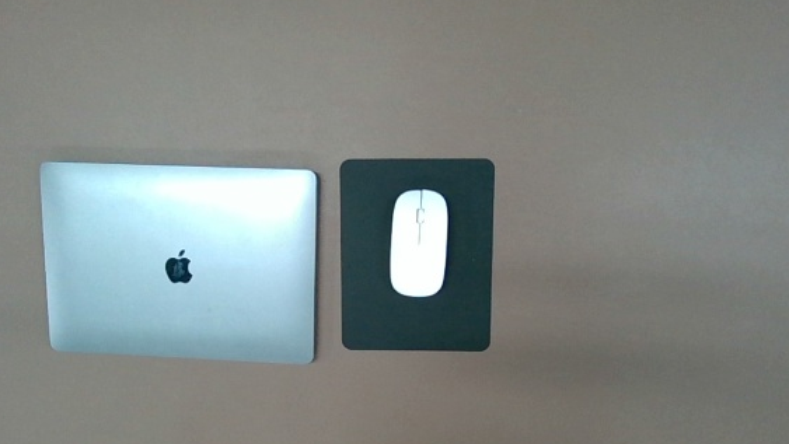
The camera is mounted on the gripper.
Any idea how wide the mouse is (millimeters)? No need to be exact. 57 millimeters, roughly.
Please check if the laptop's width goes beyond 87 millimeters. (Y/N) Y.
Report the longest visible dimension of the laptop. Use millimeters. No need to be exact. 304 millimeters, roughly.
